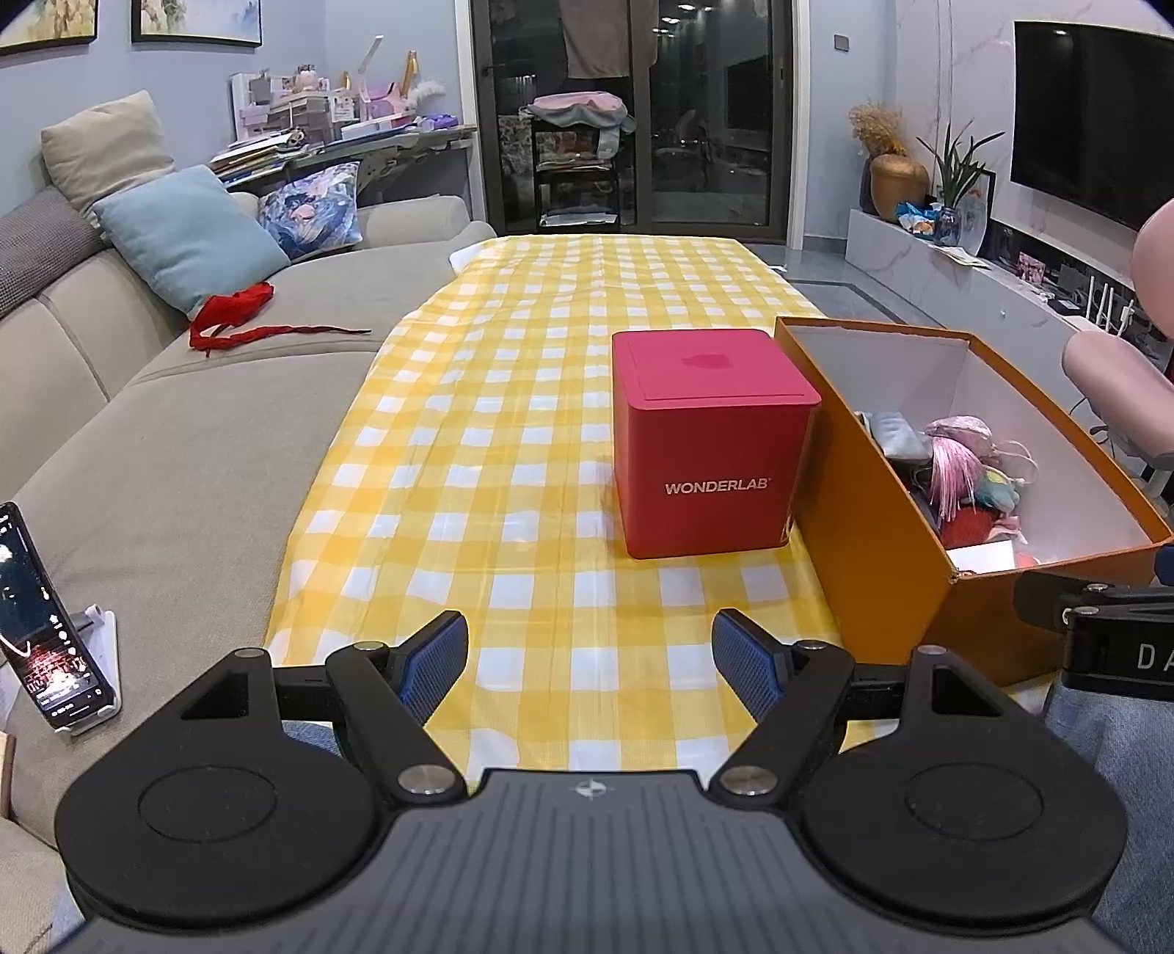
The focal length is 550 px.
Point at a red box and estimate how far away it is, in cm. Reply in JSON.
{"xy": [711, 409], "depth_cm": 29.4}
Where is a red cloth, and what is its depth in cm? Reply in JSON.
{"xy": [221, 312], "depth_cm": 76.4}
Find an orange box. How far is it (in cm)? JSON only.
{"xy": [894, 591], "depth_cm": 23.5}
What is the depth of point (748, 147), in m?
2.483
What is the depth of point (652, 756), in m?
0.249
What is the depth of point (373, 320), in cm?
78.6
